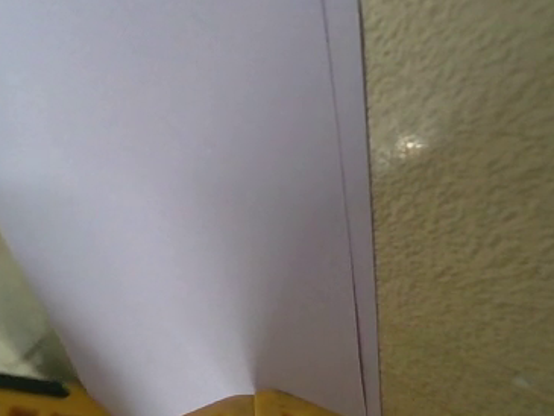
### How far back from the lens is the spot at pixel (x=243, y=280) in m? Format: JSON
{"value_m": 0.075}

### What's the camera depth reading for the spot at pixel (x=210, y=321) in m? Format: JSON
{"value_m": 0.089}

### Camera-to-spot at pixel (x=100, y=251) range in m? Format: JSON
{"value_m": 0.105}

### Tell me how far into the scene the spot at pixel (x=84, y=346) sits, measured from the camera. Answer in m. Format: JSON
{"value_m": 0.148}

